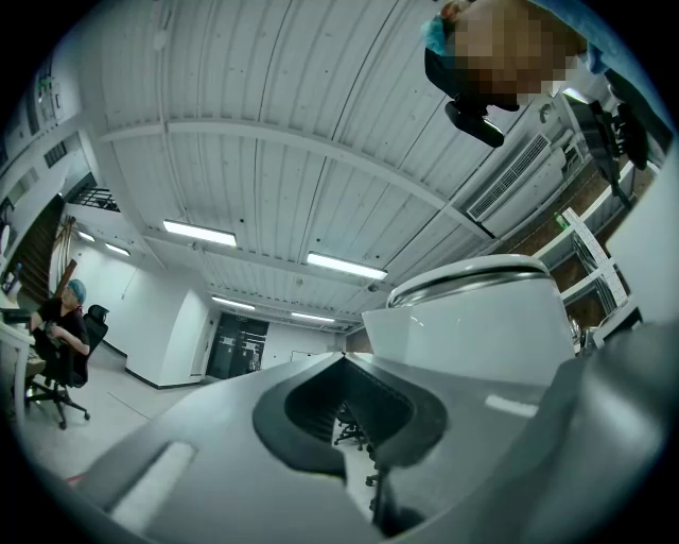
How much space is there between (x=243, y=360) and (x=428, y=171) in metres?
6.290

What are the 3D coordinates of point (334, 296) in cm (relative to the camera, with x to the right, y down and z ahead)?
(-21.4, 58.1, 394.2)

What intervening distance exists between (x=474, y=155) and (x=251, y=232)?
3032 mm

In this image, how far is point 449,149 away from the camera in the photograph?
117.4 centimetres

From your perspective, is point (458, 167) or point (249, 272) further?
point (249, 272)

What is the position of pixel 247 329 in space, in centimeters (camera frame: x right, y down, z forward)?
(-319.9, 188.4, 472.8)

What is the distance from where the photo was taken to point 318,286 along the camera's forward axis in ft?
11.560

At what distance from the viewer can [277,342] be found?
464.2cm

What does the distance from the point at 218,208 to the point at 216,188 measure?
34.0 cm

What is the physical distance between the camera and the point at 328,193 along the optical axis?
1.725 meters

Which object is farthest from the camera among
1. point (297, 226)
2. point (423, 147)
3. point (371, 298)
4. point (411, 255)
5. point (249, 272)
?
point (371, 298)

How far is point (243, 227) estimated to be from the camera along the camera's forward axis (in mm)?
2137

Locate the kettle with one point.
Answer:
(479, 329)

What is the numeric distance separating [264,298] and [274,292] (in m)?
0.551

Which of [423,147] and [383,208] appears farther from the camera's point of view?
[383,208]

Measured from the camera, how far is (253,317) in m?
4.861

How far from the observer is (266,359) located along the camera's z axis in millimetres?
4282

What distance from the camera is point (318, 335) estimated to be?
5.117m
